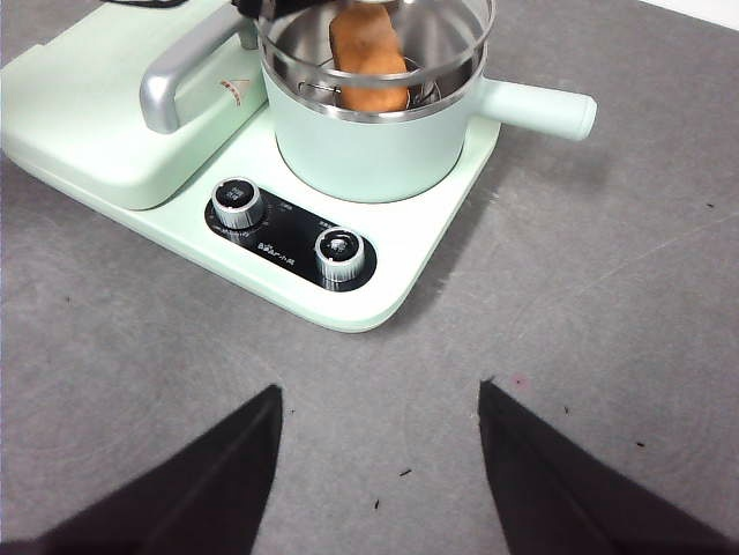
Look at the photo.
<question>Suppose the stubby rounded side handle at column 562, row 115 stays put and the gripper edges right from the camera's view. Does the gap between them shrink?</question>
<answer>yes</answer>
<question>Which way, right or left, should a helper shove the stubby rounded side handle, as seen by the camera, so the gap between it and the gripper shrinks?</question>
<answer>left</answer>
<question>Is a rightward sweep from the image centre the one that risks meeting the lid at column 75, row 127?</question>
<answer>no</answer>
